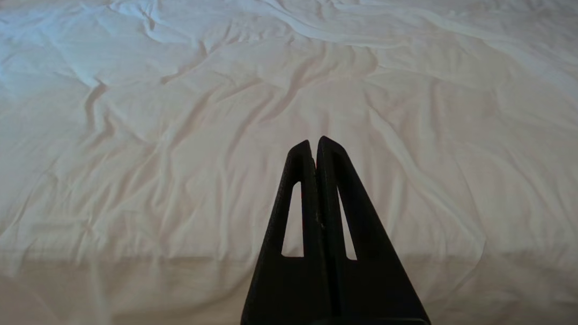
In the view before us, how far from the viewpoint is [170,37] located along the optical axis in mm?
684

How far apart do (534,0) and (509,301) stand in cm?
71.8

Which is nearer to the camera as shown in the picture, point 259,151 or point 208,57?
point 259,151

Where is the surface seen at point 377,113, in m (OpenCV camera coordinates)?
(0.121, -0.068, 0.481)

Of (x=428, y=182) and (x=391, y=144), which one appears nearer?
(x=428, y=182)

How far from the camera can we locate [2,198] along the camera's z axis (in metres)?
0.39

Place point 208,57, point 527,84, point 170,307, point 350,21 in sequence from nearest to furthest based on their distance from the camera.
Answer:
1. point 170,307
2. point 527,84
3. point 208,57
4. point 350,21

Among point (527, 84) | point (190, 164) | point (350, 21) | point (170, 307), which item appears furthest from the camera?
point (350, 21)

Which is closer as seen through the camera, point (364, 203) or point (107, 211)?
point (364, 203)

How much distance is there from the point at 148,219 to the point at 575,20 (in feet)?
2.82

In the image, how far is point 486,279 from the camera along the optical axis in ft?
1.20

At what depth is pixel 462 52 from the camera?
607 millimetres

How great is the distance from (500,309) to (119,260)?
423 mm

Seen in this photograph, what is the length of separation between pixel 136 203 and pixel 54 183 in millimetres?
110

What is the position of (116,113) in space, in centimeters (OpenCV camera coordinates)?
(-25.1, -7.2, 49.6)

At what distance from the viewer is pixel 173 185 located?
1.311 ft

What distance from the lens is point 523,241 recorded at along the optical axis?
356 millimetres

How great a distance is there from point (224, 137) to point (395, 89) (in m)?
0.27

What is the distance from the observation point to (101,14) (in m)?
0.78

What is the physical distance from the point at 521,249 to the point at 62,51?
0.79m

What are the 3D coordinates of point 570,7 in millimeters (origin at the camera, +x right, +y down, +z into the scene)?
(596, -330, 740)

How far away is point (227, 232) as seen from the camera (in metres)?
0.37

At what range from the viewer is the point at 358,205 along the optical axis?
0.11 metres
